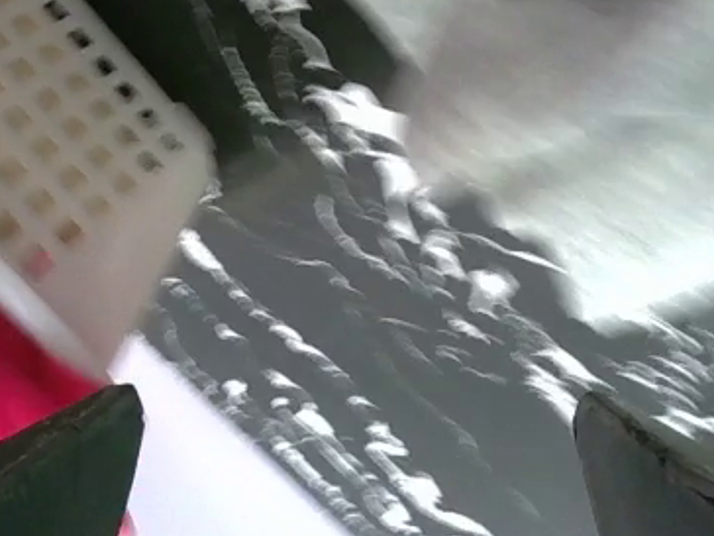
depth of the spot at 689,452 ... 11 cm.
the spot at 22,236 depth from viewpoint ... 20 cm.
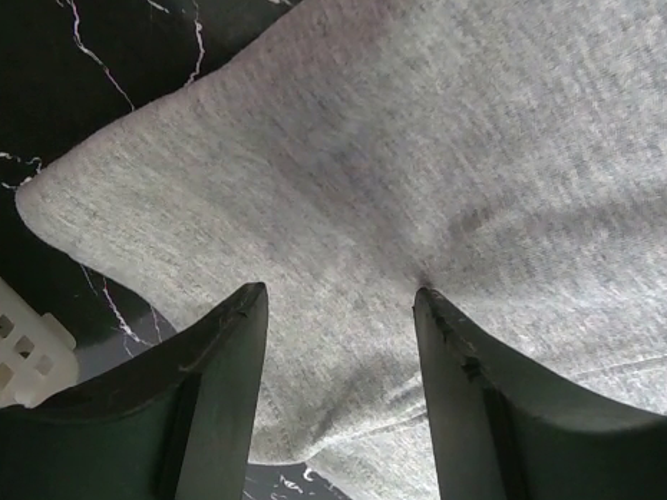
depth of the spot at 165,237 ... 16 cm.
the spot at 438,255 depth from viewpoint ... 14 cm.
